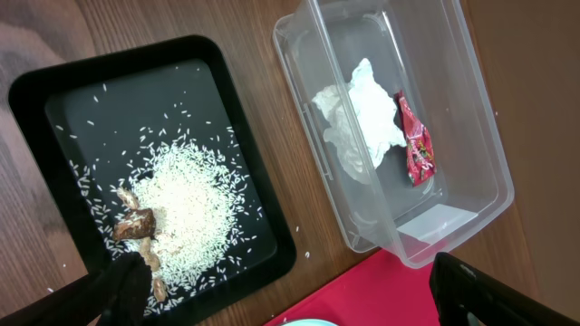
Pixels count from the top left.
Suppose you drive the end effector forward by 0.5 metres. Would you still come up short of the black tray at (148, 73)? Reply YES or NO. NO
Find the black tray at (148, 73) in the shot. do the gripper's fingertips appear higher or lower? Lower
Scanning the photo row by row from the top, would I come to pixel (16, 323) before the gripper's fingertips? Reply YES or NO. NO
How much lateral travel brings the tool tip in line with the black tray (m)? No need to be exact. Left by 0.15 metres
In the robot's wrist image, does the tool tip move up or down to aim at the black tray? Up
